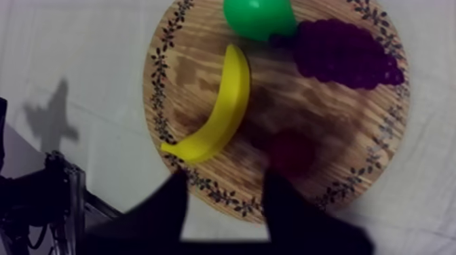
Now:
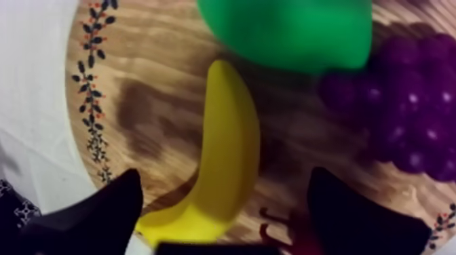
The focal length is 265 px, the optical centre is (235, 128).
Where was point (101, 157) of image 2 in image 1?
[158, 106]
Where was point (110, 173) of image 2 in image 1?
[162, 116]
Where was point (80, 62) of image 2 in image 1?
[158, 48]
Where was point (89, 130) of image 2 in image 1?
[154, 88]
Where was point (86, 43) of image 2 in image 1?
[163, 38]
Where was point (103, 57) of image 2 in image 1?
[172, 46]
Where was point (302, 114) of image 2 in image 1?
[272, 71]
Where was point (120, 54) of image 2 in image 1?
[182, 44]
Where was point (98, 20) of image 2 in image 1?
[172, 27]
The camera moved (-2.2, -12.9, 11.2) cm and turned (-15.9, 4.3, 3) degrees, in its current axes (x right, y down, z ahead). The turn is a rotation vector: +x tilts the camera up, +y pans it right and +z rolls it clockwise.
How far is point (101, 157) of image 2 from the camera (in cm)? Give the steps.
Match in image 1: (158, 106)
Lens distortion: too large to triangulate
Depth: about 17.9 cm
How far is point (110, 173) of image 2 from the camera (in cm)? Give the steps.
Match in image 1: (162, 116)
Lens distortion: too large to triangulate
Depth: about 18.3 cm
